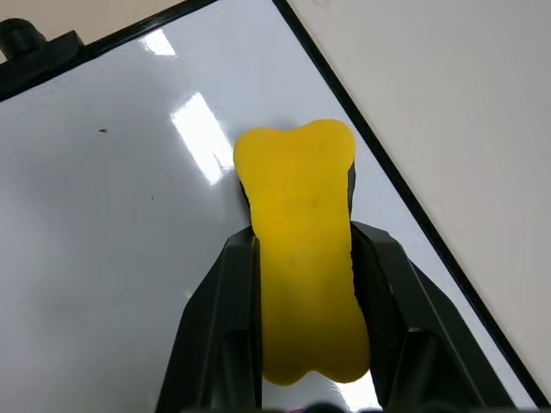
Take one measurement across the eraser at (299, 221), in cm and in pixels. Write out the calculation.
True span ≈ 6.4 cm
Edges: (293, 129), (309, 372)
Apparent span = √((309 − 293)² + (372 − 129)²) = 244 px
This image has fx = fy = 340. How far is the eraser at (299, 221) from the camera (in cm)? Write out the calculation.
Distance = focal length × true span ÷ apparent span = 340 × 6.4 ÷ 244 = 8.9 cm
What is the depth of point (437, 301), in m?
0.067
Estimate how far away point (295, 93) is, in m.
0.118
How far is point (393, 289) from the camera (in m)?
0.067
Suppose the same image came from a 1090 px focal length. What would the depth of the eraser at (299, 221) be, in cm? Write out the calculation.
Distance = focal length × true span ÷ apparent span = 1090 × 6.4 ÷ 244 = 28.6 cm
